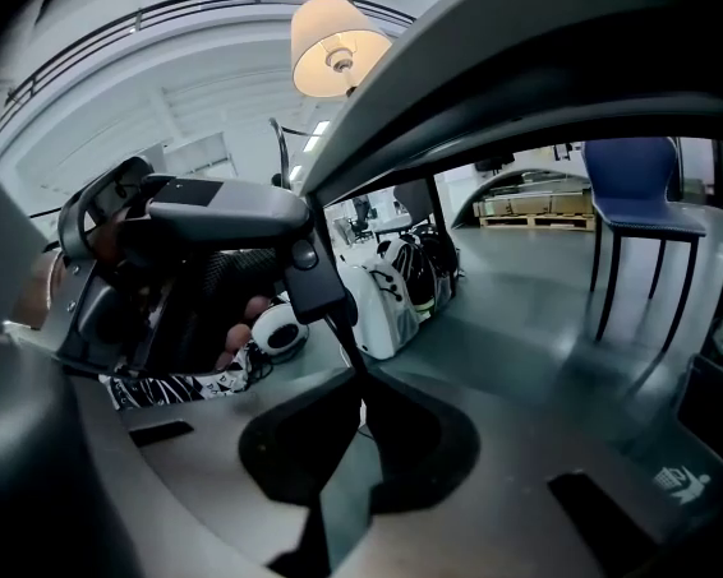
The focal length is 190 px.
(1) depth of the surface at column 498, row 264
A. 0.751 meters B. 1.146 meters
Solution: B
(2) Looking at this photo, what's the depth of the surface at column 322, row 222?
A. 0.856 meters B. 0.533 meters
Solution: B
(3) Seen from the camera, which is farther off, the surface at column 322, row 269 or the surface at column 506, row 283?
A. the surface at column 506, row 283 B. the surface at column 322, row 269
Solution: A
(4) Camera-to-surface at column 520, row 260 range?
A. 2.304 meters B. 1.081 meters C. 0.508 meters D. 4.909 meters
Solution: B
